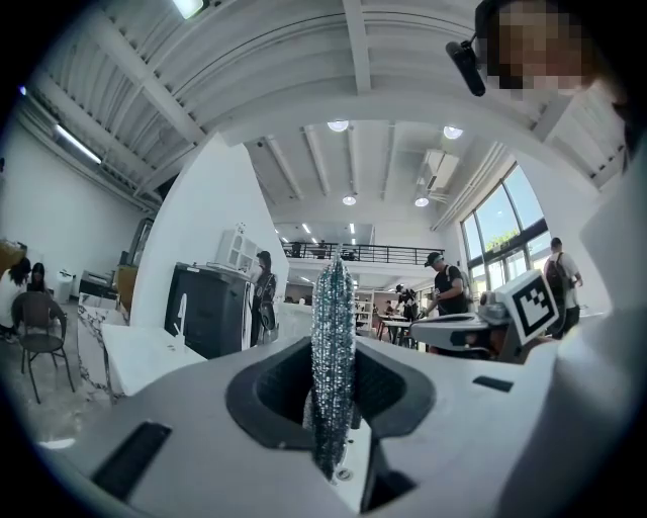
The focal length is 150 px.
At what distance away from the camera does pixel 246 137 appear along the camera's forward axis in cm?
124.9

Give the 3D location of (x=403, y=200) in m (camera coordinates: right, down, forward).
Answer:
(3.506, -2.578, 6.050)

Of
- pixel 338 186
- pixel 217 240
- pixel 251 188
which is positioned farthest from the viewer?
pixel 338 186

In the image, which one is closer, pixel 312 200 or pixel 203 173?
pixel 203 173

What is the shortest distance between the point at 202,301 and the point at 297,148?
5950mm

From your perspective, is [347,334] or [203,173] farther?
[203,173]

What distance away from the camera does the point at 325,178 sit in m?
6.215

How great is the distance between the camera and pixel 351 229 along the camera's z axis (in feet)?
22.267

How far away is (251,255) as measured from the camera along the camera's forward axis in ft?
10.131

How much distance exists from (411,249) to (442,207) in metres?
2.128

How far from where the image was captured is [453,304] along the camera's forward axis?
4.910ft

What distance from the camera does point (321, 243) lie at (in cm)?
744.9

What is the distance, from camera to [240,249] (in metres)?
2.691

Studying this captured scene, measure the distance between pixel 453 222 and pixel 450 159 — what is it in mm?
2305

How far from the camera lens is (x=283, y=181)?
20.639ft

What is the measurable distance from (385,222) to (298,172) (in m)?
4.399

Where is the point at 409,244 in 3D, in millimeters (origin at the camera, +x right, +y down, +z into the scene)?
(3487, -591, 5727)
